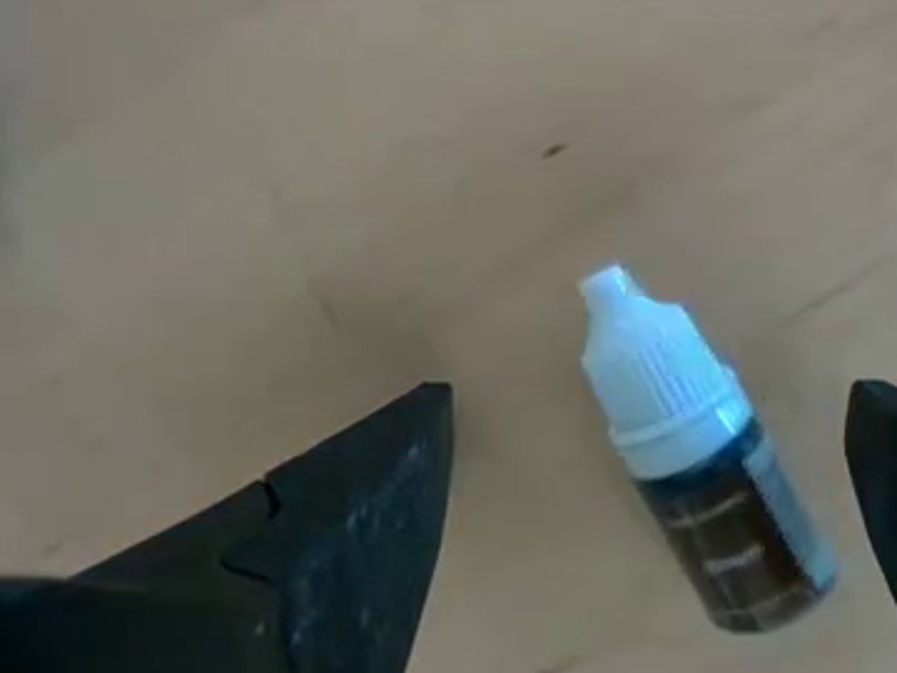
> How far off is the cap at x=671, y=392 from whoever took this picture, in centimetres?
11.0 cm
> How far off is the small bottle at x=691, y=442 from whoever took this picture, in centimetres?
11.0 cm
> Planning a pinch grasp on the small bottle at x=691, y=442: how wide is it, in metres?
0.019 m
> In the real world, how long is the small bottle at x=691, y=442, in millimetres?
57 mm
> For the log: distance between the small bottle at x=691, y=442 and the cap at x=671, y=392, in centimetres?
0.7 cm
